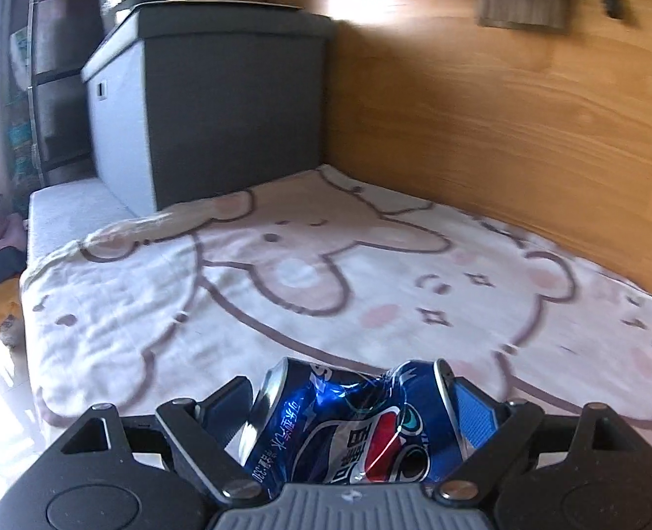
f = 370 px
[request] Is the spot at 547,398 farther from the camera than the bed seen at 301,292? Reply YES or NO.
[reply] NO
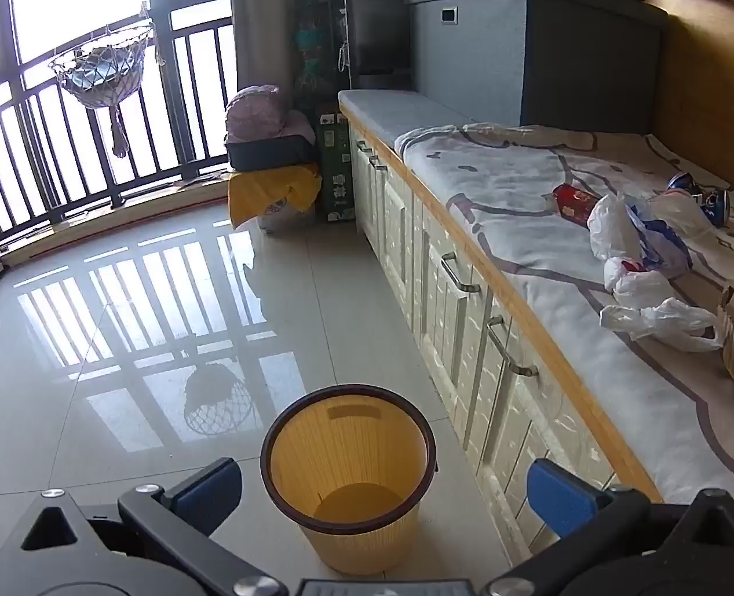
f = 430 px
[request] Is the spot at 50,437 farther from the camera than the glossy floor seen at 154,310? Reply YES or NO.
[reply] NO
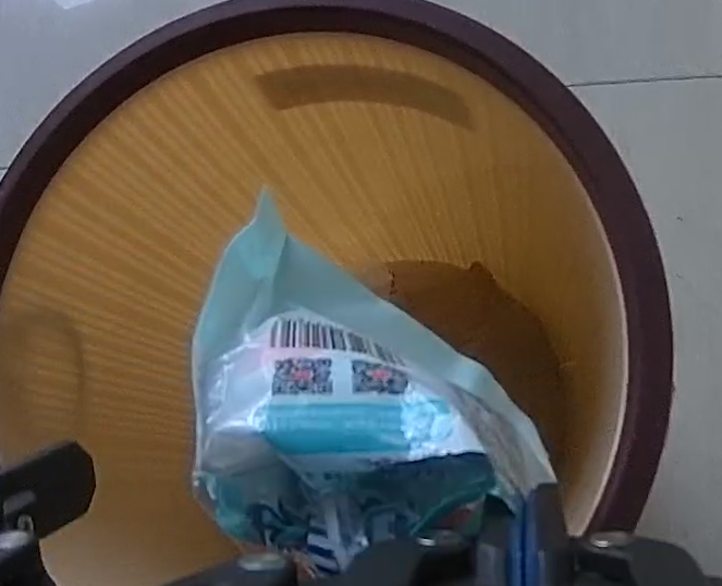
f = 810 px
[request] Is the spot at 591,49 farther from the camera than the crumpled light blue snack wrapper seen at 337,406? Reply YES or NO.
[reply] YES
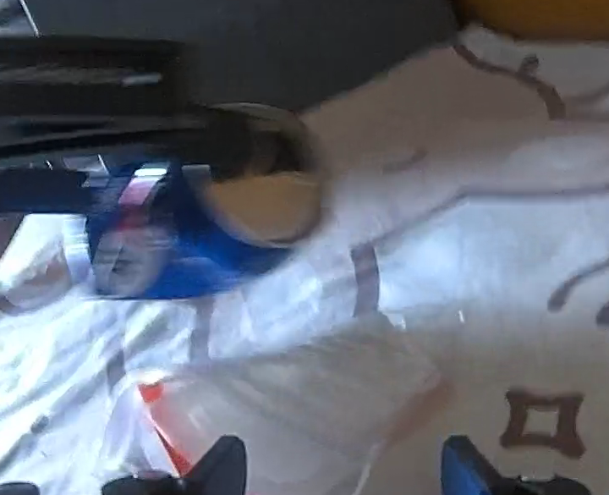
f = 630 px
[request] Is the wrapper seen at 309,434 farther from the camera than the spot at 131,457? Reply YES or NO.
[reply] NO
